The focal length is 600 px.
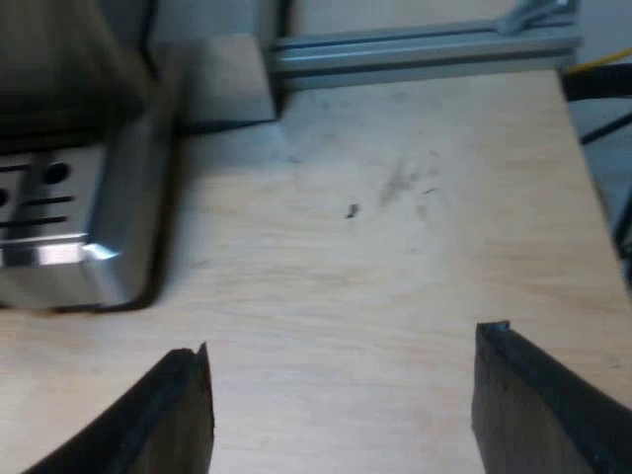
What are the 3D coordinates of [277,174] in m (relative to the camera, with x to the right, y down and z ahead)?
(-0.035, -0.054, 0.442)

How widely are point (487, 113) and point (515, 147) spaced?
0.040 metres

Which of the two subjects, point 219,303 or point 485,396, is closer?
point 485,396

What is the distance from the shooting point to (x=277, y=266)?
1.299ft

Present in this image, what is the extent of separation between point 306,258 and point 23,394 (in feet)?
0.624

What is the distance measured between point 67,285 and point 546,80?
0.370m

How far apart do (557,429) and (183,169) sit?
0.407 metres

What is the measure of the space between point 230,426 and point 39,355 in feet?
0.446

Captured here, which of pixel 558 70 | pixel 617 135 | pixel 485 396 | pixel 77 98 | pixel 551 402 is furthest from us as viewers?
pixel 617 135

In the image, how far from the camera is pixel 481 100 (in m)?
0.461

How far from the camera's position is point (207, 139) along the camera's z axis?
1.544 ft

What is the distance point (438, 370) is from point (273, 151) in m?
0.209

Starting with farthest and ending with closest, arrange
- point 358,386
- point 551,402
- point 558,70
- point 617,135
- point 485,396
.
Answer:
point 617,135
point 558,70
point 358,386
point 485,396
point 551,402

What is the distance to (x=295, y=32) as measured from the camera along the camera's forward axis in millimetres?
535

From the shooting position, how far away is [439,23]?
518 mm

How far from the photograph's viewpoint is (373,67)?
0.479 metres

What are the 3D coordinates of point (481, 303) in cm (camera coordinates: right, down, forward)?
(9.4, 3.3, 36.3)

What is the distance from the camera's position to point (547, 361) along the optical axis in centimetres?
9.6

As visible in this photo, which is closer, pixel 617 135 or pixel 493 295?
pixel 493 295

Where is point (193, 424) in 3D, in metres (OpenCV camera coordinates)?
(-0.023, 0.030, 0.105)

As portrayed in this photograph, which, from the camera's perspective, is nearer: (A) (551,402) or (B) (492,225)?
(A) (551,402)

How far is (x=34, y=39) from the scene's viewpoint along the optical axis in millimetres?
381

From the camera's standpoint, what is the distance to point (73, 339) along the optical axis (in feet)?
1.258
